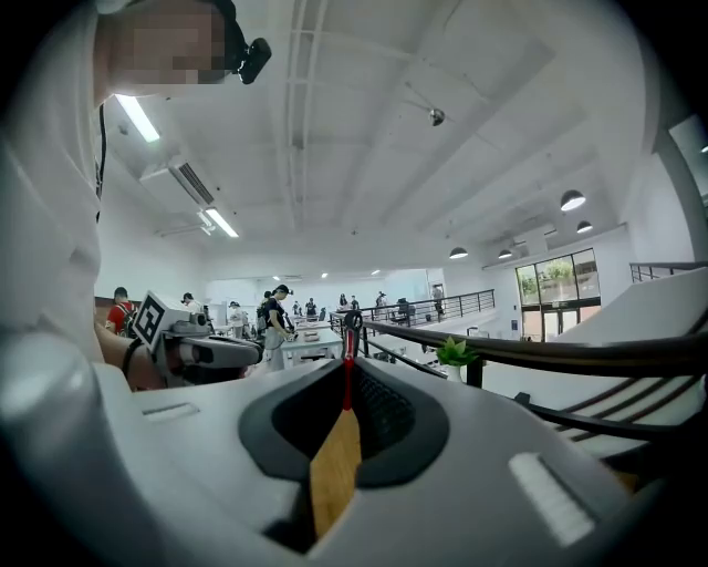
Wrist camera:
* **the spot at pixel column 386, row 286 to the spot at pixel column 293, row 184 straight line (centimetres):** 477
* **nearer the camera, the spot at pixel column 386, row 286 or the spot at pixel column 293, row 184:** spot at pixel column 293, row 184
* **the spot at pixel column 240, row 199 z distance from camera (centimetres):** 326
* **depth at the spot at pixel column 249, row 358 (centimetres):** 19
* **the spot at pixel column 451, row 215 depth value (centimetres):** 481
